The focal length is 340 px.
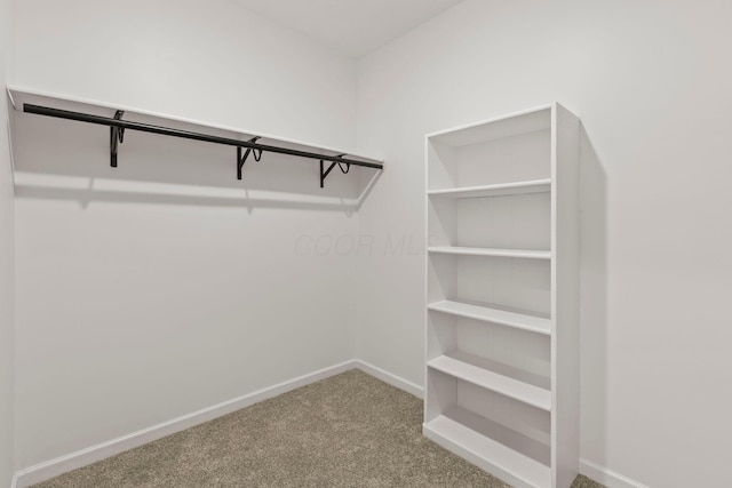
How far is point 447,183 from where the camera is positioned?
210 cm

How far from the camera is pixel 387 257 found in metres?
2.66

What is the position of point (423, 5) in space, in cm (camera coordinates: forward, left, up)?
(217, -37, 154)

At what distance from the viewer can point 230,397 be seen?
7.20 feet

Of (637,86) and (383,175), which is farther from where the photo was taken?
(383,175)

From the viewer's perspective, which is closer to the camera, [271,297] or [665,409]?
[665,409]

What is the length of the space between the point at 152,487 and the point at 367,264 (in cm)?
187

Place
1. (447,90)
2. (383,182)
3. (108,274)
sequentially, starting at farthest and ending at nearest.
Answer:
(383,182), (447,90), (108,274)

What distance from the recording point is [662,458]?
1445 mm

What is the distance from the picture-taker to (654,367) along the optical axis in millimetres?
1460

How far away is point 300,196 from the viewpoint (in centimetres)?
251

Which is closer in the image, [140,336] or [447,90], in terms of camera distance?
[140,336]

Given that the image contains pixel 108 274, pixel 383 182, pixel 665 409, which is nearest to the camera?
pixel 665 409

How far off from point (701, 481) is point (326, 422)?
5.74 ft

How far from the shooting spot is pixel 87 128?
1672mm

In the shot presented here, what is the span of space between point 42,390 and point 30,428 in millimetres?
166

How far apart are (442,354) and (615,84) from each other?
166 centimetres

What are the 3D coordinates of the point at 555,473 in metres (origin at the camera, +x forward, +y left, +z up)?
(1.46, -0.82, -0.99)

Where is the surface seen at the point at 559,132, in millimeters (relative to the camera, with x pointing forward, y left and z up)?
(1496, -858, 496)

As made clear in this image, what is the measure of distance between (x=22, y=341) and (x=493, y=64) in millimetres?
2789

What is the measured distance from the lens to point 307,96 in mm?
2555

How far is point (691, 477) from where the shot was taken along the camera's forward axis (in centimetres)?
138

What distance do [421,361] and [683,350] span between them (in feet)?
4.71
